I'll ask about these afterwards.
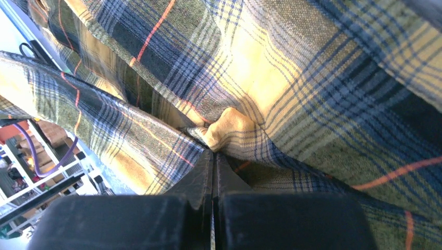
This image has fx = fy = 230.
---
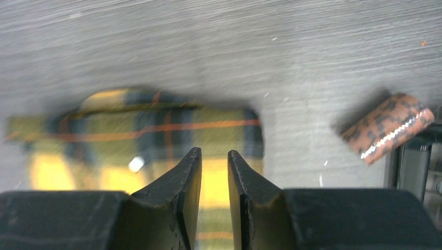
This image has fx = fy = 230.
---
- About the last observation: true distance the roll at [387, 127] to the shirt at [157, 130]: 22 centimeters.
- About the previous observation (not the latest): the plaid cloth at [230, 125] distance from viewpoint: 12 centimeters.
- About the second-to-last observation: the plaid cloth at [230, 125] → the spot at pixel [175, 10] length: 7 centimeters.
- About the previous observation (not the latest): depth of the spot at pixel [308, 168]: 10 centimeters.
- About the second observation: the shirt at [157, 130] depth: 23 centimeters.
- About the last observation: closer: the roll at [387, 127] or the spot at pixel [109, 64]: The roll at [387, 127].
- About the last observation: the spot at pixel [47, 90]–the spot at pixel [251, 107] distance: 26 centimeters.
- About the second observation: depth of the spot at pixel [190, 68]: 25 centimeters.
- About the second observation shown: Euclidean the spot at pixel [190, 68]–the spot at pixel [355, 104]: 19 centimeters.
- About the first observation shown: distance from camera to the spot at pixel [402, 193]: 8 centimeters.
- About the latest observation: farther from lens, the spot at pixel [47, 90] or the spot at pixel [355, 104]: The spot at pixel [47, 90].
